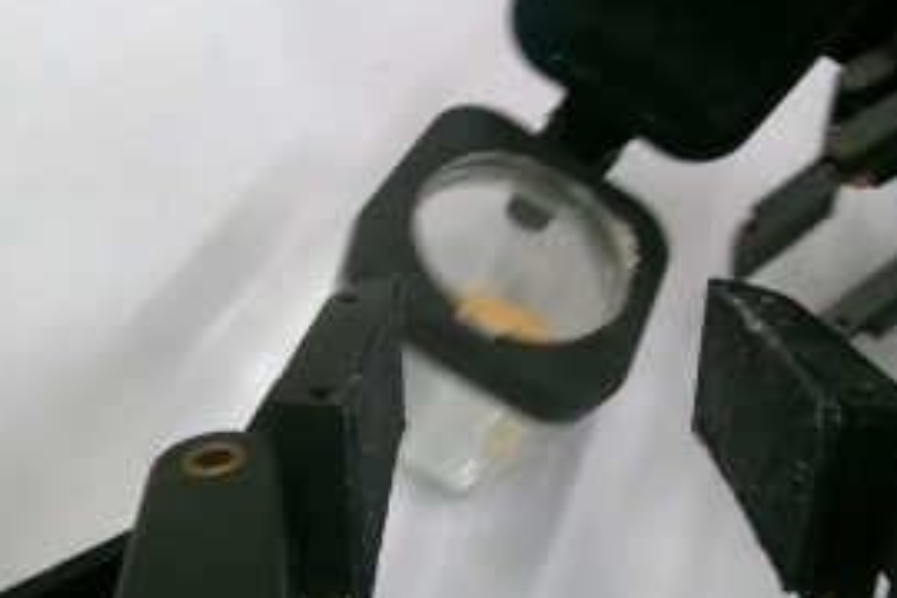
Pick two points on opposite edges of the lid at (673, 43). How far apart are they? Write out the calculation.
Actual size ≈ 7.7 cm
Edges: (519, 43), (832, 43)
Size in the image = 832 - 519 = 313 px
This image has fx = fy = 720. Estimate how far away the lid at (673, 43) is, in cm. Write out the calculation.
Depth = focal length · actual size / size in the image = 720 · 7.7 / 313 = 17.7 cm
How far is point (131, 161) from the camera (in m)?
0.247
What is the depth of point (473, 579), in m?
0.219
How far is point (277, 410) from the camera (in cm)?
7.3
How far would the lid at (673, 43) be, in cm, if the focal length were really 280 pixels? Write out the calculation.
Depth = focal length · actual size / size in the image = 280 · 7.7 / 313 = 6.9 cm
